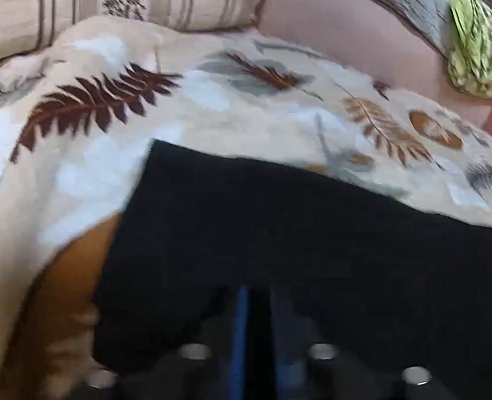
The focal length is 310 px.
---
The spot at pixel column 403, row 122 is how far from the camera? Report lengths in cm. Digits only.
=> 39.5
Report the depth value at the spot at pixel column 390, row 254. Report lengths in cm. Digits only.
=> 16.4
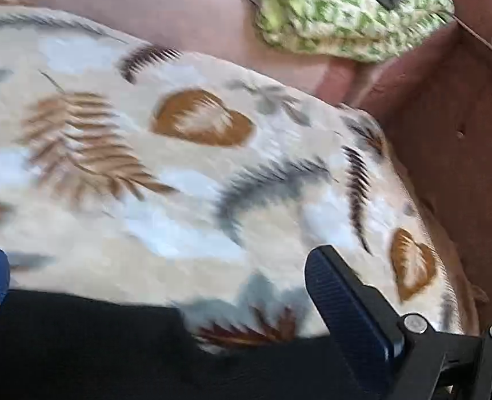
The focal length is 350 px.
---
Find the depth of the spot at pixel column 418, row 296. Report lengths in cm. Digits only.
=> 43.6
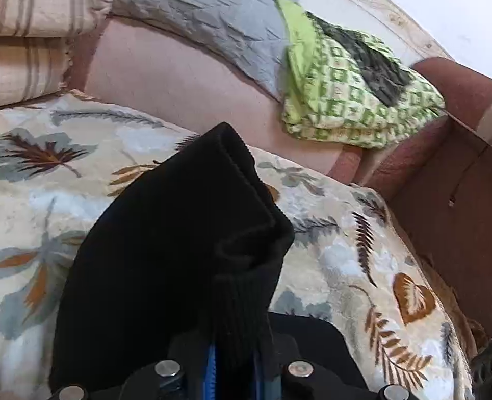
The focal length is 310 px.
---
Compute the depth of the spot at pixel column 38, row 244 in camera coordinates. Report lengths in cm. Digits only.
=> 22.9
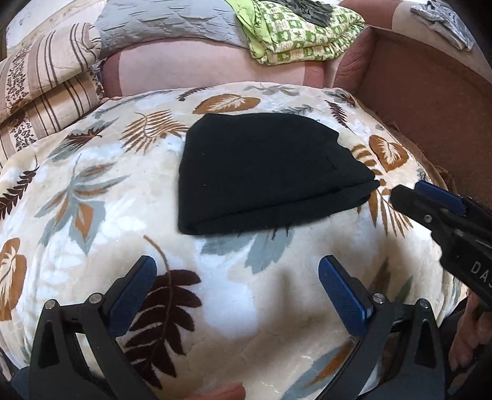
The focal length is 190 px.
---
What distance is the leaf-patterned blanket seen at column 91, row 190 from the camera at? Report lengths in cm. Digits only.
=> 18.0
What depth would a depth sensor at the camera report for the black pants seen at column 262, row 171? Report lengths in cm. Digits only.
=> 16.4
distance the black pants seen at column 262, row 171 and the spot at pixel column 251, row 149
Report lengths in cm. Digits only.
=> 3.1
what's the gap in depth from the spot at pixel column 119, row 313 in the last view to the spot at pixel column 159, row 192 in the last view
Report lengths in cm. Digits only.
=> 12.6
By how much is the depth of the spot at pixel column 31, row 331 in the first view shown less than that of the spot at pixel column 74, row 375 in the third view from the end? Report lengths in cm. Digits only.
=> 6.6
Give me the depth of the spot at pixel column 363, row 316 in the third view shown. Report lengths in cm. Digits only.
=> 34.5
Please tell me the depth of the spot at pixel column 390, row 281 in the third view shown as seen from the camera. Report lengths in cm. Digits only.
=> 49.8
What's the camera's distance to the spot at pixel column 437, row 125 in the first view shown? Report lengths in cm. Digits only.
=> 46.6
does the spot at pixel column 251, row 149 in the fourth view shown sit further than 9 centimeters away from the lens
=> yep
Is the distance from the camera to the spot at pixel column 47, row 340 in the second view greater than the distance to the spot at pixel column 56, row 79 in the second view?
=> nope
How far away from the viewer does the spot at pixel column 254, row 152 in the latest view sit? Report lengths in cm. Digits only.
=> 17.7
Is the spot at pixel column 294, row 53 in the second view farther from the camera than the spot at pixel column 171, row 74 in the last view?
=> yep
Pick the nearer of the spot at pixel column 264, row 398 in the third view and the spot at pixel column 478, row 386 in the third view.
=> spot at pixel column 264, row 398 in the third view
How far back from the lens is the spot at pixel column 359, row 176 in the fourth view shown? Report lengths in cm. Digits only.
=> 17.0
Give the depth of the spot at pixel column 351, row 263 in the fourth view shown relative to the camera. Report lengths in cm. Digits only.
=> 15.3
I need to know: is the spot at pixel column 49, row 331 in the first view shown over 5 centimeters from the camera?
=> yep
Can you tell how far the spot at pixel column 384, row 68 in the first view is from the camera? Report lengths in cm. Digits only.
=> 59.1
